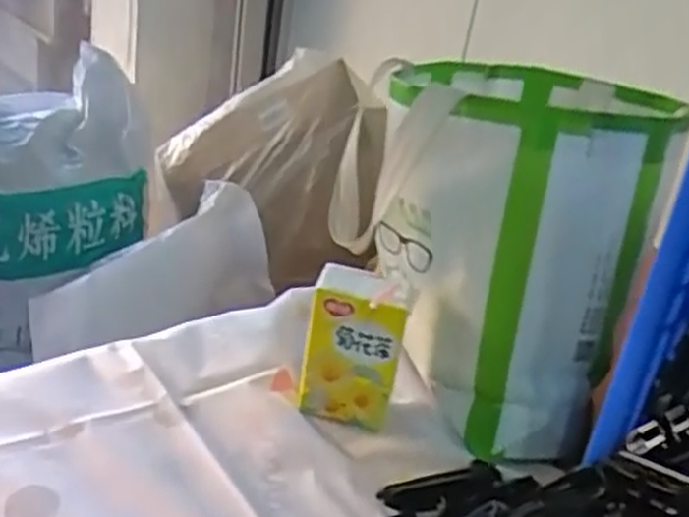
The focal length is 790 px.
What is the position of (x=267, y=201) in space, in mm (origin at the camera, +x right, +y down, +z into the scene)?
(-109, -81, 1120)

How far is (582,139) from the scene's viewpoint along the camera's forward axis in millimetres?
494

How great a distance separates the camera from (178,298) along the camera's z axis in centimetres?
98.7

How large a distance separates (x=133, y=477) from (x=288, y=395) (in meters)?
0.135

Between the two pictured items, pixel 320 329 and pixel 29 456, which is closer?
pixel 29 456

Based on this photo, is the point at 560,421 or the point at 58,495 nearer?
the point at 58,495

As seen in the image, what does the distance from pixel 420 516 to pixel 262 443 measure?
120mm

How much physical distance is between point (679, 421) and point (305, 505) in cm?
23.1

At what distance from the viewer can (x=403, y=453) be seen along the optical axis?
1.817ft

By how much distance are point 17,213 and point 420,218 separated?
59.4cm

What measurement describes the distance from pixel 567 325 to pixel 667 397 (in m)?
0.081

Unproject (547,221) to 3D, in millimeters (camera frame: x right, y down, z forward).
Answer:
(131, -24, 513)

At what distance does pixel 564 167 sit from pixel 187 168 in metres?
0.734

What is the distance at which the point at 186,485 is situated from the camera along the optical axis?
0.495 m

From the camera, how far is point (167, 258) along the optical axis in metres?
0.933

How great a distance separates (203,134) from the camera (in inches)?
44.33

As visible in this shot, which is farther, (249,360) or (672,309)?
(249,360)

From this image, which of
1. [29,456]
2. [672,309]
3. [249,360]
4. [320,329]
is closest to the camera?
[672,309]

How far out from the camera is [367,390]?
56.1 cm

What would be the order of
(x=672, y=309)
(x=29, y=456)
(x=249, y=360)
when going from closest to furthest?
(x=672, y=309) → (x=29, y=456) → (x=249, y=360)

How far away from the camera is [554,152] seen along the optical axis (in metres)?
0.494

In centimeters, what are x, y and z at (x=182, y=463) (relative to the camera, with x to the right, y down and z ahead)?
(-10.5, 13.3, 50.9)

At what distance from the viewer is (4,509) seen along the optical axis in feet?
1.504
